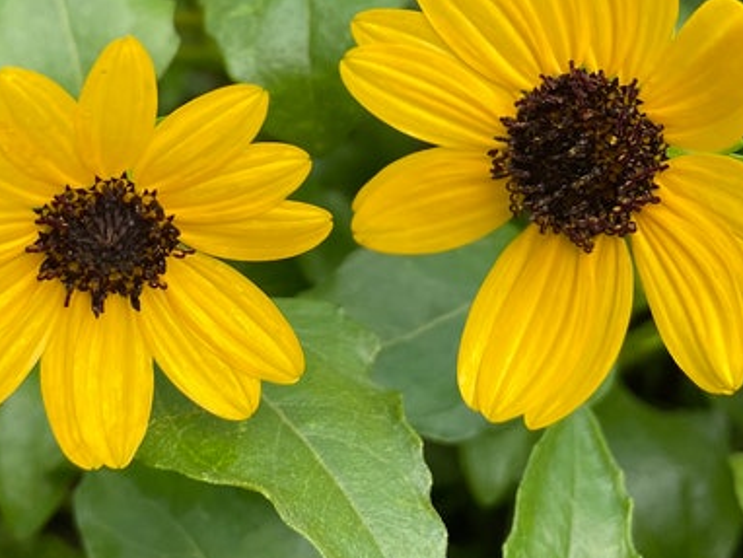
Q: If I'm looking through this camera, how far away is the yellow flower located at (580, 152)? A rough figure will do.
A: 21 centimetres
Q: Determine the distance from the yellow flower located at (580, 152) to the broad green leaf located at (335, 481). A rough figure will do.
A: 4 centimetres
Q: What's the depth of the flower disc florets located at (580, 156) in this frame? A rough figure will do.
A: 21 centimetres
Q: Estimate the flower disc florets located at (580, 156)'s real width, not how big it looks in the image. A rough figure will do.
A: 2 centimetres
